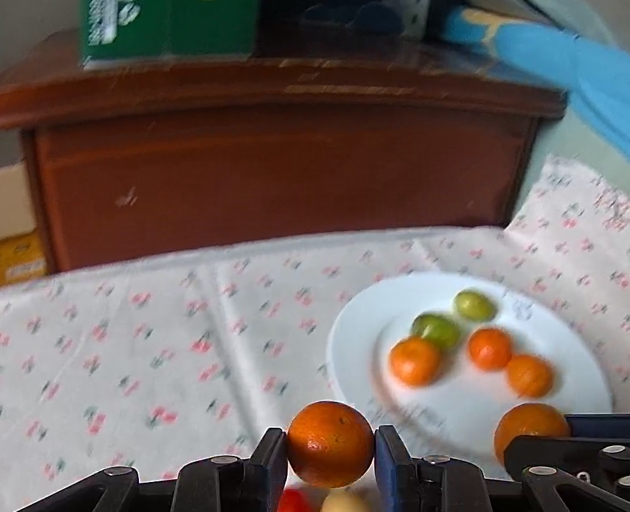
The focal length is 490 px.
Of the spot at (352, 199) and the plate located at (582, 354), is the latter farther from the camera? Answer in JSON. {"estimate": false}
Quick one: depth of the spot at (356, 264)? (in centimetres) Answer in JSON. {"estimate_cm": 41.7}
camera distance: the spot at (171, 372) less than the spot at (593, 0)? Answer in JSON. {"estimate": true}
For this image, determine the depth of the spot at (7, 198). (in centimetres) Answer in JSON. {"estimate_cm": 41.3}
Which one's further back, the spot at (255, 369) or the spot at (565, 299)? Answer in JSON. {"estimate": "spot at (565, 299)"}
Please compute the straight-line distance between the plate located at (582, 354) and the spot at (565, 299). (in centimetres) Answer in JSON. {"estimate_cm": 9.5}
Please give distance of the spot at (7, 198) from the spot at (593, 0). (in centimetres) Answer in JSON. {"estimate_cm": 106.9}
